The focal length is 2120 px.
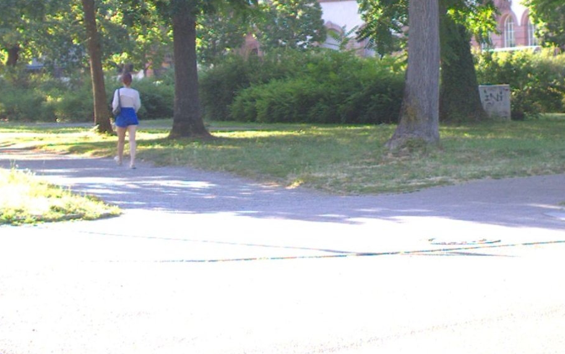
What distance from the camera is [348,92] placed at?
194ft

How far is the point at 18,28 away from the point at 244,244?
11628 mm

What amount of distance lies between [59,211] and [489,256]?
8.08 metres

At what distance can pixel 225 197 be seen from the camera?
1040 inches

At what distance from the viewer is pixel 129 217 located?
24105 millimetres

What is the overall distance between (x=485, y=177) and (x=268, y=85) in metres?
38.4

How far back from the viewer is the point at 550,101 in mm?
56284

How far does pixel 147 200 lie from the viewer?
26.4 metres

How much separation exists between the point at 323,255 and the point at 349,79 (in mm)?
40513

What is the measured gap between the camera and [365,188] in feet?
85.7

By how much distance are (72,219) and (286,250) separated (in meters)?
5.13

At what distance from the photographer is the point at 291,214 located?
919 inches

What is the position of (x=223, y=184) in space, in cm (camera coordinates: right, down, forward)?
(-81, 10, 2901)

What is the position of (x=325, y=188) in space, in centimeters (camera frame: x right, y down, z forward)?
(55, 14, 2711)

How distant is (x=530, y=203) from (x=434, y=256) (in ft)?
16.7

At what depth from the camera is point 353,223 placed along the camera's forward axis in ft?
71.7

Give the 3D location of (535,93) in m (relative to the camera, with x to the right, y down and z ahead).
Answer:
(6.74, -2.19, 56.43)

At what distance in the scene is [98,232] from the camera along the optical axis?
73.5 ft
